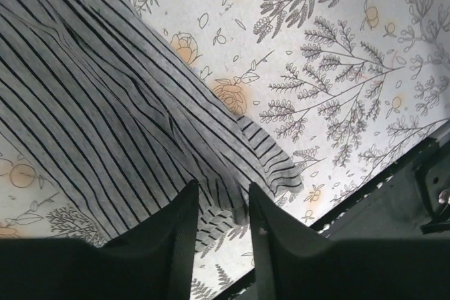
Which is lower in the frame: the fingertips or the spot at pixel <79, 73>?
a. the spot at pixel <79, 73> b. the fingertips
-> b
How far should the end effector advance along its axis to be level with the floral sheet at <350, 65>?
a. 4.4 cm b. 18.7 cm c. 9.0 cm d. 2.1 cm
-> c
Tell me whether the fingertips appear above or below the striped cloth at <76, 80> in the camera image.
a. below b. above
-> a
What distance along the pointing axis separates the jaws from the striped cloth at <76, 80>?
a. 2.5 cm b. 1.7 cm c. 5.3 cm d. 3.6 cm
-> d
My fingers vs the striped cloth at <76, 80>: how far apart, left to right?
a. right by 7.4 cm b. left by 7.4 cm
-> b
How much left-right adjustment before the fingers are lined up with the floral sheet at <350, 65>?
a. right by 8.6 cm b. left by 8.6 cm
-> a
